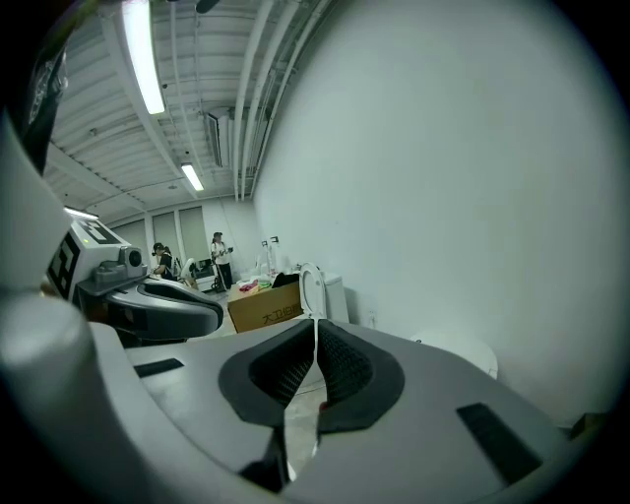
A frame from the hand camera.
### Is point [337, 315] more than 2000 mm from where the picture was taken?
no

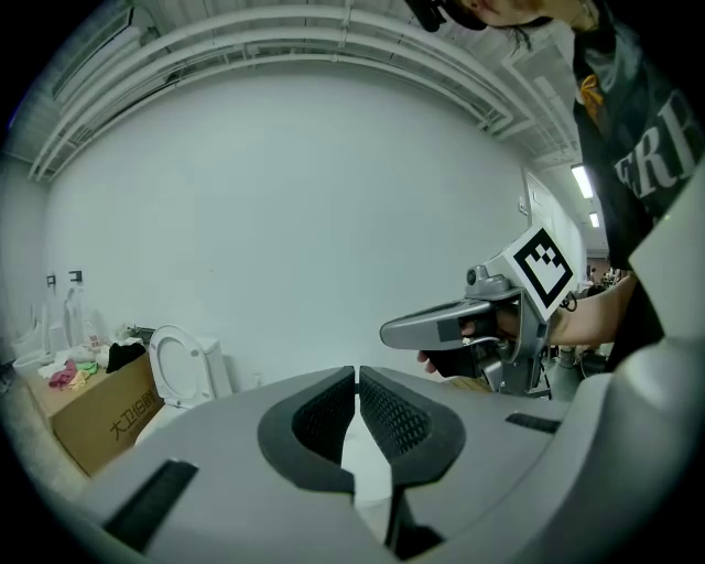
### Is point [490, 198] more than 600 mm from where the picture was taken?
yes

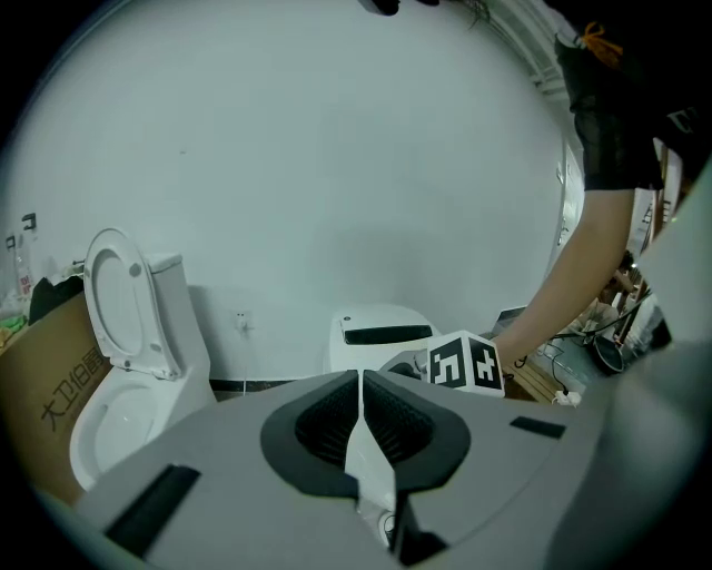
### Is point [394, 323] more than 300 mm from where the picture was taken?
yes

